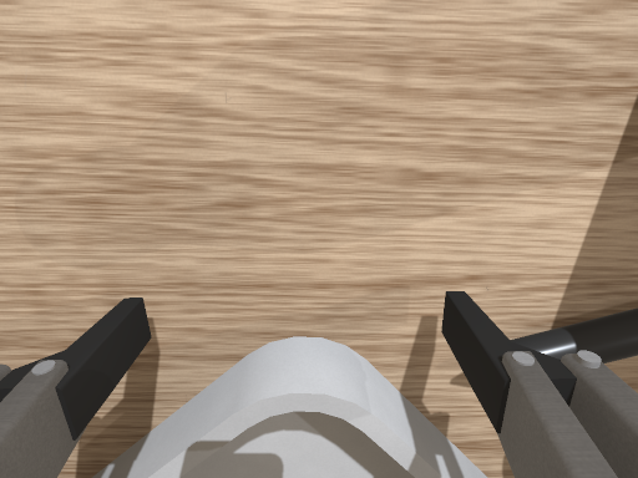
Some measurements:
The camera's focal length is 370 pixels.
- point column 526, row 182 depth value: 0.123 meters
- the marker seen at column 592, row 336 depth value: 0.130 meters
- point column 114, row 212 depth value: 0.123 meters
- point column 161, row 257 depth value: 0.129 meters
- point column 249, row 177 depth value: 0.120 meters
- point column 315, row 265 depth value: 0.131 meters
- point column 338, row 44 distance from lens: 0.107 meters
- point column 178, row 44 camera distance: 0.106 meters
